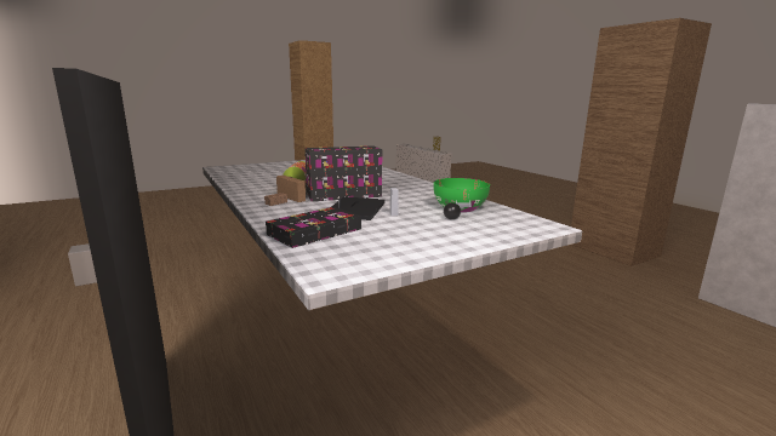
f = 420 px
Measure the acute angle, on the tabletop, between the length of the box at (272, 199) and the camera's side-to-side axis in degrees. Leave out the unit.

48

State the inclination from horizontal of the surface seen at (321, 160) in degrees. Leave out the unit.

90

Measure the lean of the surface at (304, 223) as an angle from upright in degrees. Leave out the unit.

88

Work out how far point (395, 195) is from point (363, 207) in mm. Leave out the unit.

100

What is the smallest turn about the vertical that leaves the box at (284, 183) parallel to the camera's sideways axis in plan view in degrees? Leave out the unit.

46

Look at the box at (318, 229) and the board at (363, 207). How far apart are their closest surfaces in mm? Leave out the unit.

12

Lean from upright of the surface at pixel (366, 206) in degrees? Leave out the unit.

90

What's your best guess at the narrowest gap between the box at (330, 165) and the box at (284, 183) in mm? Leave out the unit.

14

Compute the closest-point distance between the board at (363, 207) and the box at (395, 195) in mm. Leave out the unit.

33

